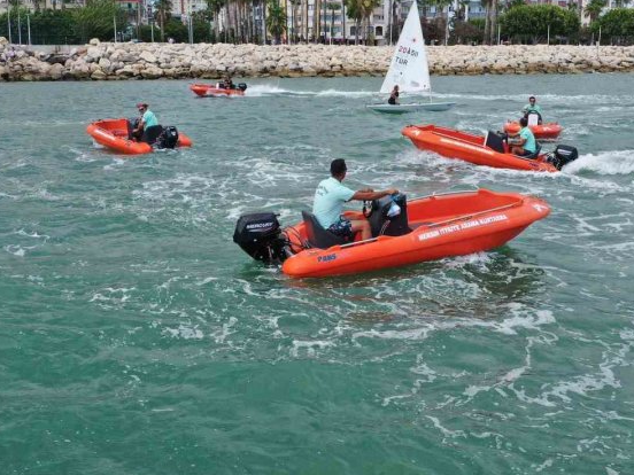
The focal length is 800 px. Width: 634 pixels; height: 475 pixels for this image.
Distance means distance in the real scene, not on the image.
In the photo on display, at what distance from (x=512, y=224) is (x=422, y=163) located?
1009 centimetres

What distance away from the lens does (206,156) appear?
76.4ft

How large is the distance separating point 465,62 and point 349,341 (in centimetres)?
6437

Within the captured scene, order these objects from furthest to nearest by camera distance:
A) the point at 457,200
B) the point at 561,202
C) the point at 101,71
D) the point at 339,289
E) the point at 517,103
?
1. the point at 101,71
2. the point at 517,103
3. the point at 561,202
4. the point at 457,200
5. the point at 339,289

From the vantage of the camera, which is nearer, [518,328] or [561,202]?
[518,328]

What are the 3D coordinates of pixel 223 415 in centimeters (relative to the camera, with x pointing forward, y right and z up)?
(767, -90, -171)

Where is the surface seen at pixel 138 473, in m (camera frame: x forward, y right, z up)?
(6.71, -1.50, -1.98)

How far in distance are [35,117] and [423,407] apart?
29.8m

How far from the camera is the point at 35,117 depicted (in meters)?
33.7

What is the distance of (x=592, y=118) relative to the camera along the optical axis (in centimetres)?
3233

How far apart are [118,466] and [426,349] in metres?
3.79

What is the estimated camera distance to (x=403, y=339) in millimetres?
9375

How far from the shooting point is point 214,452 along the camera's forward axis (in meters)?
7.03

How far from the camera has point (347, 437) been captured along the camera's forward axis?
7.26 metres

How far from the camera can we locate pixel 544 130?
2549 centimetres

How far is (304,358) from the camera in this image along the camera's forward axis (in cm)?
888

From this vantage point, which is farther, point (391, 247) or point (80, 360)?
point (391, 247)

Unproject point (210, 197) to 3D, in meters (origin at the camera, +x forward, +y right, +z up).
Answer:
(17.51, -2.34, 0.87)

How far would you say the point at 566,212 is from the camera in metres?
16.0

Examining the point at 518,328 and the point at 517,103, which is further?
the point at 517,103

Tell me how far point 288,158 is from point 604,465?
16991 mm

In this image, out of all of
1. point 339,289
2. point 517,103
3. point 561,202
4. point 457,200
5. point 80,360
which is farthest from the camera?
point 517,103

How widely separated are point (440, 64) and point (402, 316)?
62.4 m
